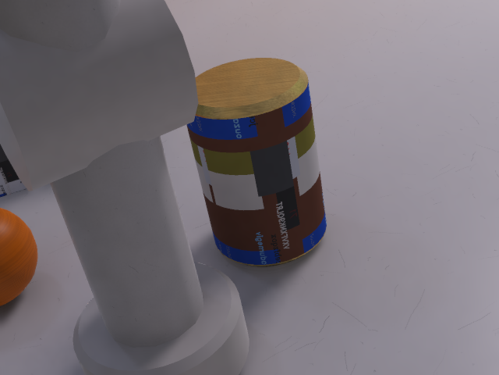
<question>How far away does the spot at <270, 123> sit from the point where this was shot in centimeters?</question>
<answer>35.5</answer>
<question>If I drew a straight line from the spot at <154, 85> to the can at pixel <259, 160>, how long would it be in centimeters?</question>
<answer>12.1</answer>
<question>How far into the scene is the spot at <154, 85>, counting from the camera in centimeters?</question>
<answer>25.4</answer>
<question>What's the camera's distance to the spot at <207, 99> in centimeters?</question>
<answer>36.6</answer>
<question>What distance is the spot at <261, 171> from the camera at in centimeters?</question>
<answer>36.9</answer>
